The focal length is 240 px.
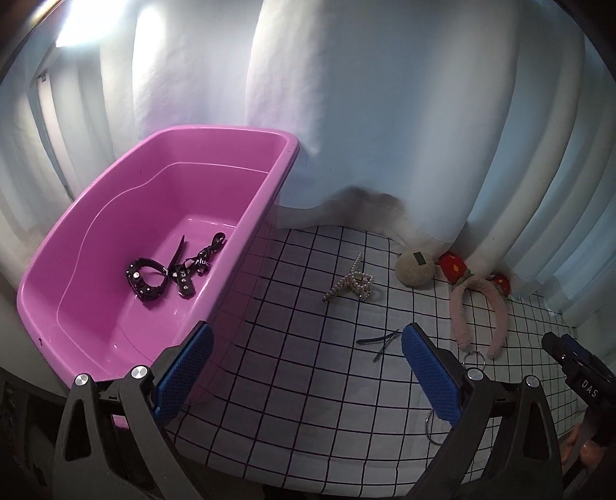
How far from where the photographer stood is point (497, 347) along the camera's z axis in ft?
0.98

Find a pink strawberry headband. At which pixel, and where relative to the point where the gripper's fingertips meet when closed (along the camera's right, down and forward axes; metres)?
(457, 314), offset (0.257, 0.063, 0.205)

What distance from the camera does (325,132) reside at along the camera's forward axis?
0.28m

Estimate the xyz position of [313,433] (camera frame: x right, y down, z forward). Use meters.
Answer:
(0.008, 0.222, 0.239)

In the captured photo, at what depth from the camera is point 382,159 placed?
352 mm

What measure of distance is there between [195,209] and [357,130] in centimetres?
31.8

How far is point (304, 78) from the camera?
21.2 cm

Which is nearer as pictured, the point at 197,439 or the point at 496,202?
the point at 197,439

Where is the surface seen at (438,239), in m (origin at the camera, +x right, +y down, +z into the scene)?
(0.231, -0.031, 0.371)

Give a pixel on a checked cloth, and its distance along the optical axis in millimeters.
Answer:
(308, 384), 281 millimeters

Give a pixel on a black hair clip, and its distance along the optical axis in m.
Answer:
(379,340), 0.326 m

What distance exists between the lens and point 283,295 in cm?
36.0

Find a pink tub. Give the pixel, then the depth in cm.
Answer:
(246, 227), 17.6 cm

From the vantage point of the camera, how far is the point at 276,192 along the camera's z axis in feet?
0.70

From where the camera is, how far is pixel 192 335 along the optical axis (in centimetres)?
8.8

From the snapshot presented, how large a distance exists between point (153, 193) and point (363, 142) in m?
0.35

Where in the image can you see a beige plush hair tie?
(415, 269)

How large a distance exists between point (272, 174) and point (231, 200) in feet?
0.60

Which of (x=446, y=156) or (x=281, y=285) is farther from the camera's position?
(x=281, y=285)

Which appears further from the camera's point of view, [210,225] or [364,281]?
[210,225]

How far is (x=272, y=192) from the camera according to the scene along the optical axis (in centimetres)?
20.7

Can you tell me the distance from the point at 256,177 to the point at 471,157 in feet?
1.02
